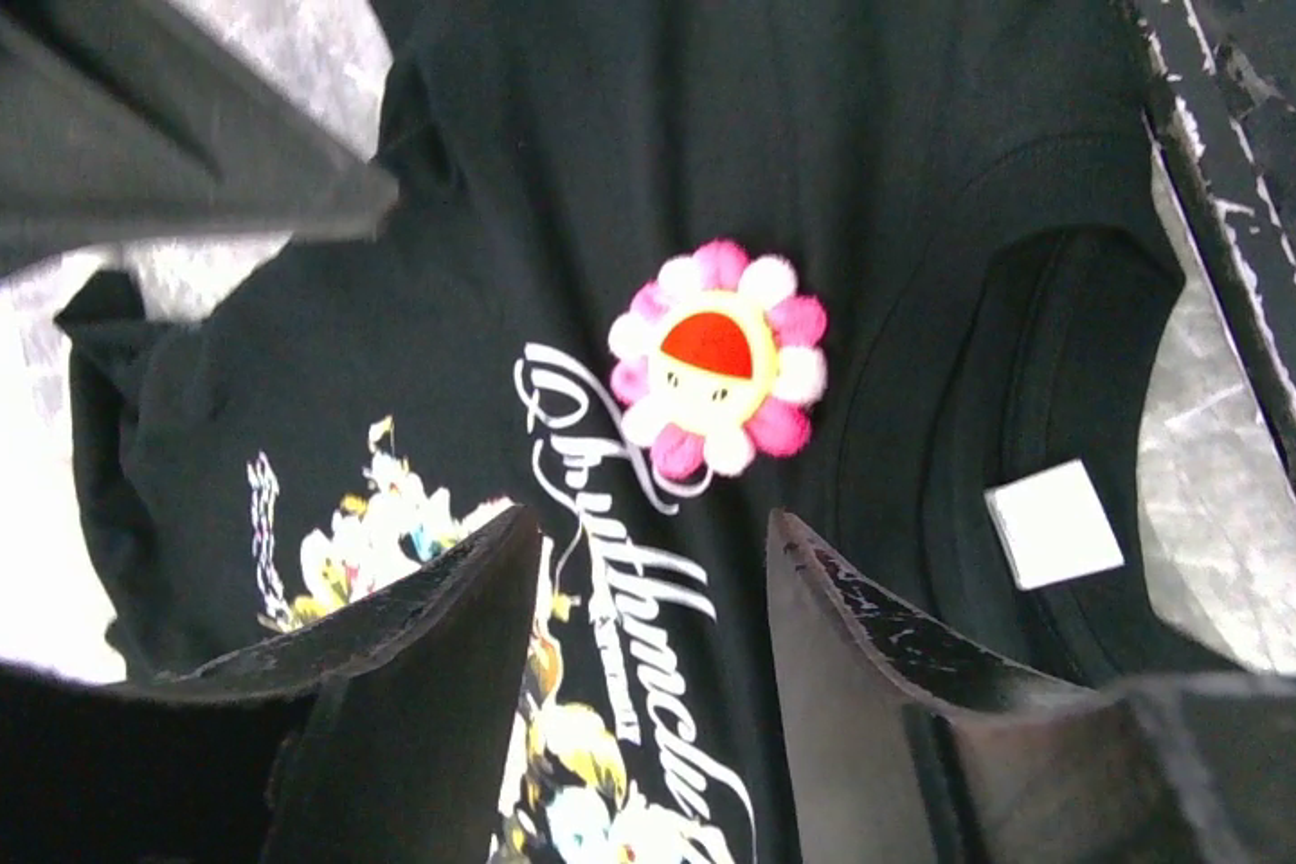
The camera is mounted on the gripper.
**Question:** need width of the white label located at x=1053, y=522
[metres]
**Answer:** 0.025 m

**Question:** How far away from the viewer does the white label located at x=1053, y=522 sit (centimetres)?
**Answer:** 19.2 cm

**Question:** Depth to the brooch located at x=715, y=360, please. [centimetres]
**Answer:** 22.1 cm

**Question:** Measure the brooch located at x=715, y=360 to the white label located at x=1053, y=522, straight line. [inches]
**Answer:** 3.8 in

